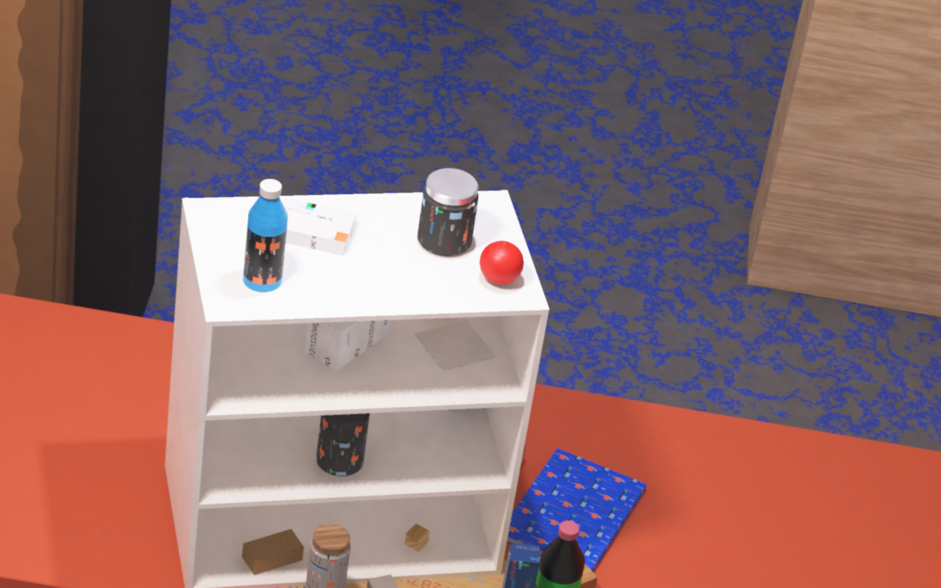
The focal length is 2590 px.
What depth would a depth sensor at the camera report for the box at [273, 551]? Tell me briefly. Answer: Its depth is about 4.05 m.
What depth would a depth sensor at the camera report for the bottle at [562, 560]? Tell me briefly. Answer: Its depth is about 3.93 m.
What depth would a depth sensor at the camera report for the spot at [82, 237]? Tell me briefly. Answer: Its depth is about 5.20 m.
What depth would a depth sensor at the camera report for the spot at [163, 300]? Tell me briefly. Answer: Its depth is about 5.59 m.
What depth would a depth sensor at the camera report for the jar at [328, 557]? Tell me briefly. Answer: Its depth is about 3.94 m.
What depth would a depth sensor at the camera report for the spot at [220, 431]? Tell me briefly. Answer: Its depth is about 4.03 m.
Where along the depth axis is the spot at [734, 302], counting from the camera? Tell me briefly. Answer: I'd say 5.83 m.
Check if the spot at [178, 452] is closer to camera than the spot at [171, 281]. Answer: Yep
